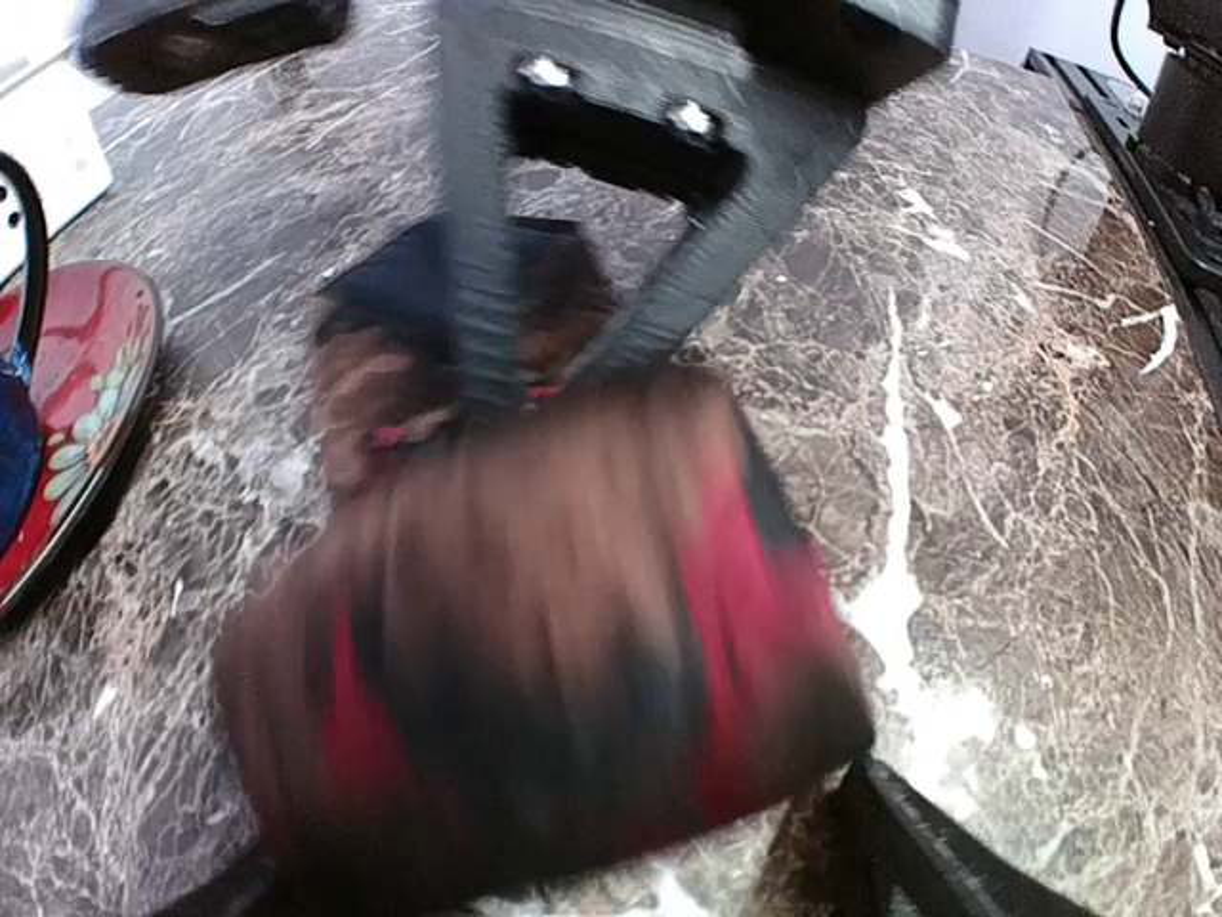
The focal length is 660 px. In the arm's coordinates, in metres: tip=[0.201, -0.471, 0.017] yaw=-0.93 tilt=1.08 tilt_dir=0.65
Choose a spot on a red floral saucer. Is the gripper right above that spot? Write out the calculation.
Red floral saucer: pixel (100, 342)
Spot straight below the gripper: (611, 813)
Gap right in the picture ≈ -0.157 m
Gap up in the picture ≈ 0.116 m
Picture right, in the arm's axes = (cos(yaw), sin(yaw)) = (cos(-0.93), sin(-0.93)) = (0.598, -0.802)
Picture up, in the arm's axes = (-sin(yaw), cos(yaw)) = (0.802, 0.598)
Move = gap right · picture right + gap up · picture up = -0.157 · (0.598, -0.802) + 0.116 · (0.802, 0.598) = (-0.001, 0.195) m
Goal = tip + move = (0.201, -0.471) + (-0.001, 0.195) = (0.200, -0.276) m
Distance to move = √((-0.001)² + 0.195²) = 0.195 m
Lined up (within 0.02 m)? 0.195 ≥ 0.02, so no
